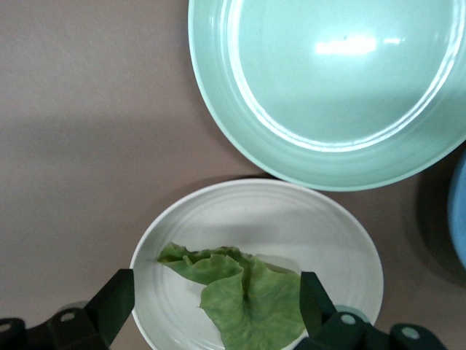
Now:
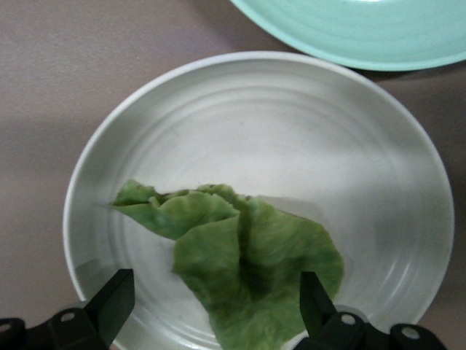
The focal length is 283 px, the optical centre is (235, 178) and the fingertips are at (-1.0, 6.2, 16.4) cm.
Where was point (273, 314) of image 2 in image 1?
[266, 334]
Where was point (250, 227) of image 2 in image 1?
[250, 277]
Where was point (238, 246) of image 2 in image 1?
[242, 289]
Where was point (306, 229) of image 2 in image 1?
[288, 278]
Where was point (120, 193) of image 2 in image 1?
[163, 251]
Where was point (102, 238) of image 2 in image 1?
[149, 280]
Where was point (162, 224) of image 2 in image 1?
[190, 273]
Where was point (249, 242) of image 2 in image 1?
[249, 286]
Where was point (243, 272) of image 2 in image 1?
[245, 305]
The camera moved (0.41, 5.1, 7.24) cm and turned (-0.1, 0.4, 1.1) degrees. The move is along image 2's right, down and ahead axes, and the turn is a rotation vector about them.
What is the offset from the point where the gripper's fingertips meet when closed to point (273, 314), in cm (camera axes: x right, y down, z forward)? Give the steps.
Same point in image 1: (266, 334)
Lens distortion: small
Corrected for the turn = (266, 334) rotated by (0.1, -0.4, -1.1) degrees = (267, 333)
Disparity in y = 333 − 314 = 19 px
Pixels from centre = 333 − 178 = 155 px
Depth = (focal length × move down − pixels from centre × move ahead) ÷ disparity = (283 × 5.1 − 155 × 7.24) ÷ 19 = (1443.3 − 1122.2) ÷ 19 = 321.1 ÷ 19 = 16.9 cm
Right of the camera = (x − centre x) × depth ÷ focal length = (273 − 235) × 16.9 ÷ 283 = 2.3 cm
Down from the camera = (y − centre y) × depth ÷ focal length = (314 − 178) × 16.9 ÷ 283 = 8.1 cm
Offset = (right, down, depth) − fingertips = (2.3, 8.1, 16.9) − (-1.0, 6.2, 16.4) = (3.3, 1.9, 0.5) cm
Between the fingers? no
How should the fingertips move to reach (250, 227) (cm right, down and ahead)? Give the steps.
Same point in image 1: (250, 277)
Lens distortion: small
Corrected for the turn = (250, 277) rotated by (0.1, -0.4, -1.1) degrees = (250, 276)
Disparity in y = 276 − 227 = 49 px
Pixels from centre = 276 − 178 = 98 px
Depth = (focal length × move down − pixels from centre × move ahead) ÷ disparity = (283 × 5.1 − 98 × 7.24) ÷ 49 = (1443.3 − 709.52) ÷ 49 = 733.78 ÷ 49 = 15.0 cm
Right of the camera = (x − centre x) × depth ÷ focal length = (250 − 235) × 15.0 ÷ 283 = 0.8 cm
Down from the camera = (y − centre y) × depth ÷ focal length = (227 − 178) × 15.0 ÷ 283 = 2.6 cm
Offset = (right, down, depth) − fingertips = (0.8, 2.6, 15.0) − (-1.0, 6.2, 16.4) = (1.8, -3.6, -1.4) cm
Between the fingers? no
